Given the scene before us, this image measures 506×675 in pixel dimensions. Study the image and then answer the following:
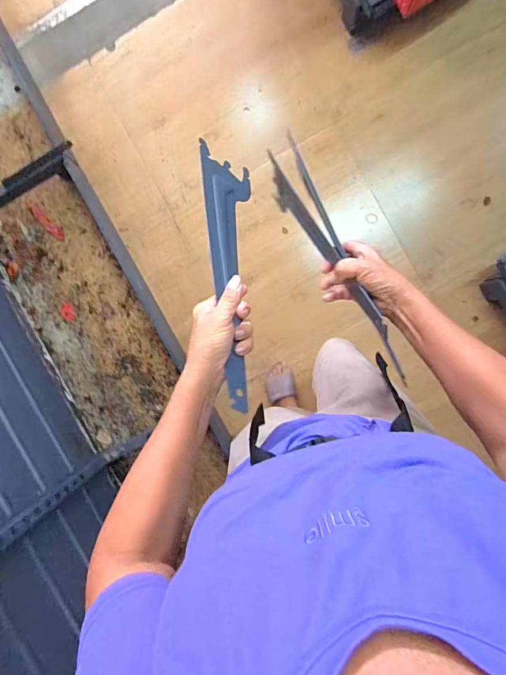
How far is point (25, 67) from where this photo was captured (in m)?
1.226

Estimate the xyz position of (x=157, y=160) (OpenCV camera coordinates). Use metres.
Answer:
(-0.302, -0.559, 1.256)

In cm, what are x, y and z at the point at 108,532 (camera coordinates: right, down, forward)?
(-12.8, 17.3, 35.3)

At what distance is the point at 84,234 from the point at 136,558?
1153mm

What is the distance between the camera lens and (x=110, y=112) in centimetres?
125.3

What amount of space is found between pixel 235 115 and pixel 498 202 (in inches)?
32.03

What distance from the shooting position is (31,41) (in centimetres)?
121.6

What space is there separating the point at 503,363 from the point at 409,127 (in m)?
1.048

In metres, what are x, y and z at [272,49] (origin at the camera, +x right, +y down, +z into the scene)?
(0.059, -0.849, 1.173)

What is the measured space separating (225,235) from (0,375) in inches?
32.72

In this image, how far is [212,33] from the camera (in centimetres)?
118.7

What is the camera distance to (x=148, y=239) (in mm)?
1256

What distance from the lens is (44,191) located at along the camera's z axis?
1250 mm

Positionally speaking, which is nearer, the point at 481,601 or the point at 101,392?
the point at 481,601

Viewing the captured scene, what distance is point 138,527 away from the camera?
35.3 cm

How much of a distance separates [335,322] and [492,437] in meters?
0.829

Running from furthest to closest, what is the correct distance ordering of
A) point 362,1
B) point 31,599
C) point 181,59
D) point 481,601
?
point 181,59
point 362,1
point 31,599
point 481,601

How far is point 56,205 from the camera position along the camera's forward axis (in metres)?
1.259

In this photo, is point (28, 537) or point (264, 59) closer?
point (28, 537)

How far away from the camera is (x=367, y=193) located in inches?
48.23

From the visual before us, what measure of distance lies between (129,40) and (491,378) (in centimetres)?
141.1

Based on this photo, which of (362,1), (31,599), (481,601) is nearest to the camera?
(481,601)

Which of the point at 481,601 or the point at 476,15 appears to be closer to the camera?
the point at 481,601
